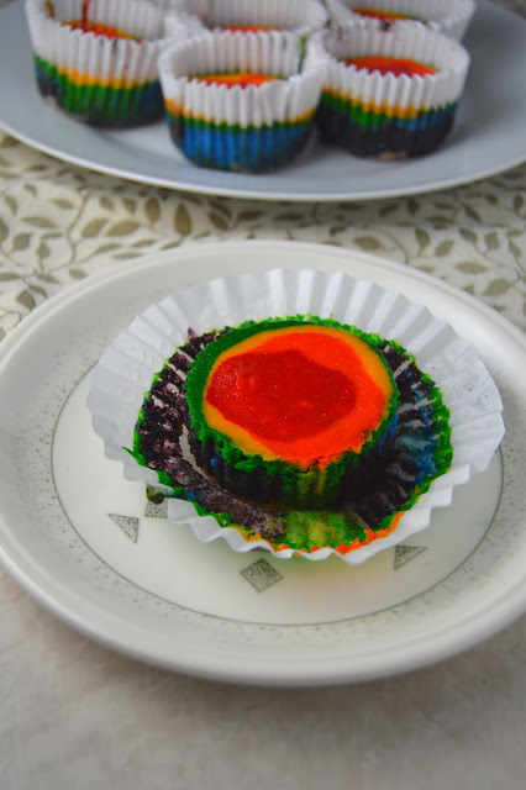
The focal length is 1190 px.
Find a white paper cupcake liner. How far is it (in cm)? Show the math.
Pixel: (280, 303)
Opposite edges: (99, 362), (499, 395)
Size in the image = sqrt((499 - 99)**2 + (395 - 362)**2) = 401 px
Real size ~ 10.7 cm
Distance = focal length * real size / size in the image = 1190 * 10.7 / 401 = 31.8 cm
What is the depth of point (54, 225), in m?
0.416
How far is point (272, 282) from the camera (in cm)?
33.3
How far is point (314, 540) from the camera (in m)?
0.281
